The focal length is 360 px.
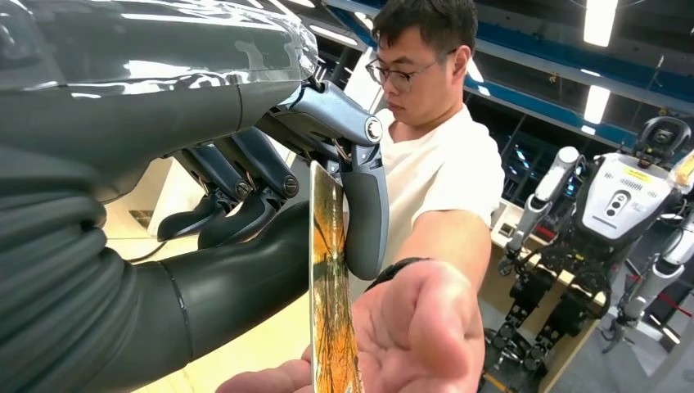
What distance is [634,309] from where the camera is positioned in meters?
1.462

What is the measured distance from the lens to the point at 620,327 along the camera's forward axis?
4.982ft
